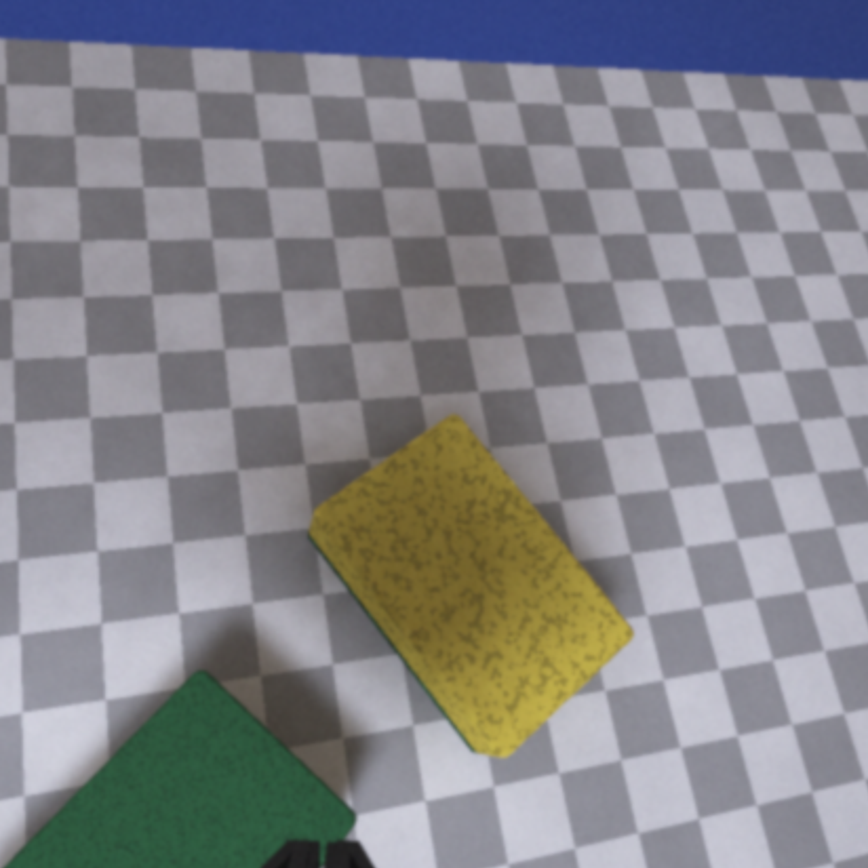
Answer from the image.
> Exercise: find the lateral displacement from the fingertips to the sponge @ [468, 586]. Use cm. No need to be exact. Format: JSON Count right as positive.
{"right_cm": 4}
> how far is the hand from pixel [622, 108] at the finger tips
Use cm. No need to be exact. Format: JSON
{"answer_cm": 39}
> Which way, and how far, should the hand shift sideways to be centered on pixel [312, 293]? Use cm. No need to be exact. Format: JSON Use signs: + is right.
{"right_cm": -2}
> Please estimate how far the sponge @ [468, 586] lies ahead of the gripper tips along its pointing axis. Use cm. No need to be exact. Format: JSON
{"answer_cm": 12}
